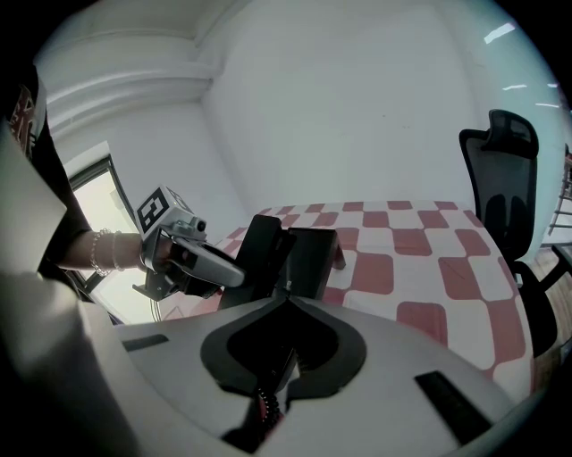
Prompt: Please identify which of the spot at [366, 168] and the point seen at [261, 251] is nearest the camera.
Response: Looking at the spot at [366, 168] and the point seen at [261, 251], the camera sits closer to the point seen at [261, 251].

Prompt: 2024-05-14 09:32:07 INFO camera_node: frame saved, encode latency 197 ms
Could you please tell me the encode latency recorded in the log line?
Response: It was 197 ms.

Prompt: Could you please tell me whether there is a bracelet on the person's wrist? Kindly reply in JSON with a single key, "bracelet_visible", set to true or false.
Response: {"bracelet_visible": true}

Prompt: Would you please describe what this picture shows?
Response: A wide-angle view from a gripper shows a table with a red and white checkered covering against a white wall, with black objects on it, a person's hand with a gripper-like device at the left, and a black office chair at the right.

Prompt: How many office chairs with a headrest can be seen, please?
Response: There is one office chair with a headrest.

